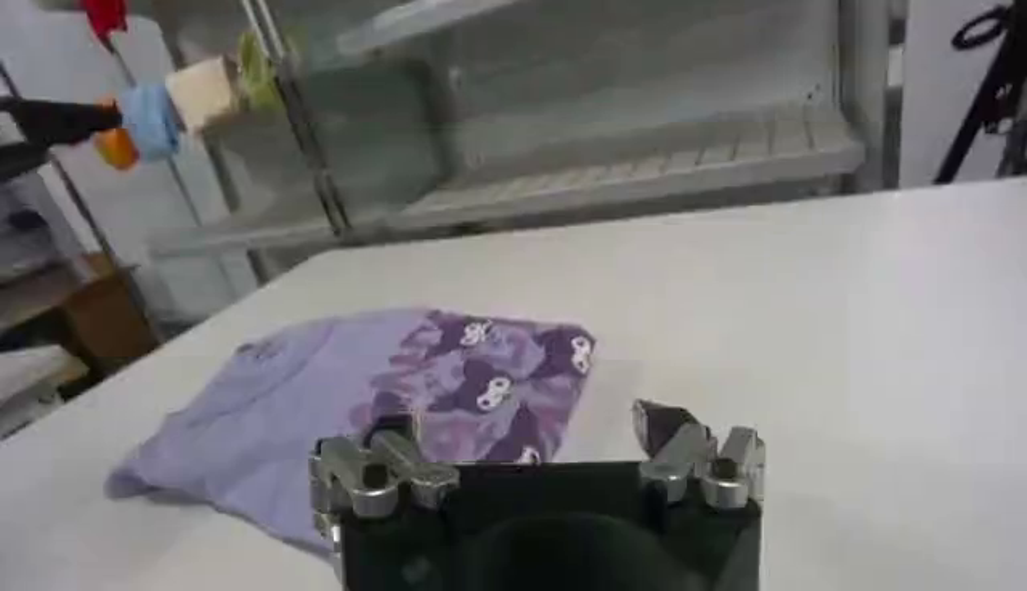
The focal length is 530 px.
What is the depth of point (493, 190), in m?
1.157
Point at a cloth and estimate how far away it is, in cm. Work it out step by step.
Position in the image: (151, 124)
Endpoints: (137, 88), (164, 156)
Apparent span = sqrt((164 - 137)^2 + (156 - 88)^2) = 73 px
True span ≈ 17.5 cm
Depth = focal length * true span / apparent span = 530 * 17.5 / 73 = 127.1 cm
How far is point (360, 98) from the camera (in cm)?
114.8
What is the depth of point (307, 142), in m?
1.035
